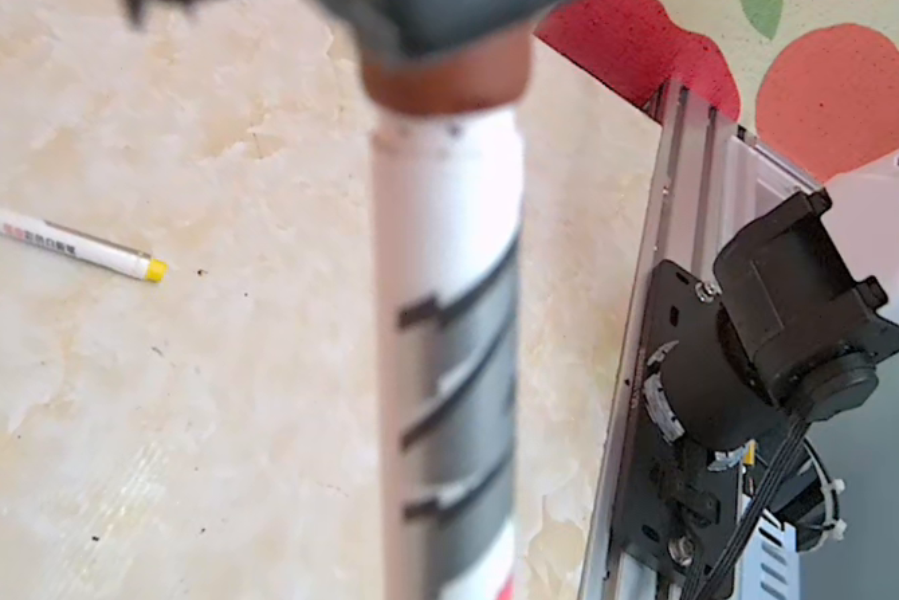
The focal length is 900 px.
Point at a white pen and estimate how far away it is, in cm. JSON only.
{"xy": [451, 392], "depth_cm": 6.2}
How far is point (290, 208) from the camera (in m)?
0.47
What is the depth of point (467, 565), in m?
0.07
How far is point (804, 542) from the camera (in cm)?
51.2
